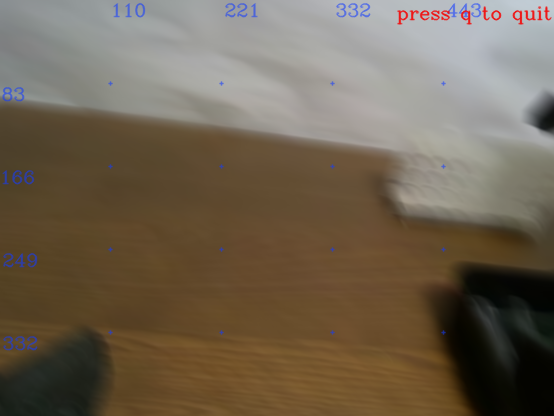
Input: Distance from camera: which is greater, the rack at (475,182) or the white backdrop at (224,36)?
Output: The white backdrop.
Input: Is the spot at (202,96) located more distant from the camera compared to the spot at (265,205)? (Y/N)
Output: Y.
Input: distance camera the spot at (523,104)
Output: 23.3 in.
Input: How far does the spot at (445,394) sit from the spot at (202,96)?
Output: 19.2 in.
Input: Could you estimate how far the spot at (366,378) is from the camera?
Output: 11.4 in.
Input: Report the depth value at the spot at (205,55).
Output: 22.4 in.
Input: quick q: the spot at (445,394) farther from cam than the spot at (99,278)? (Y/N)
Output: N.
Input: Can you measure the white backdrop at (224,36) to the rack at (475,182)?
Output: 14.5 in.
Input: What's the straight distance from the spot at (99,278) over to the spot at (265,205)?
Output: 7.4 in.
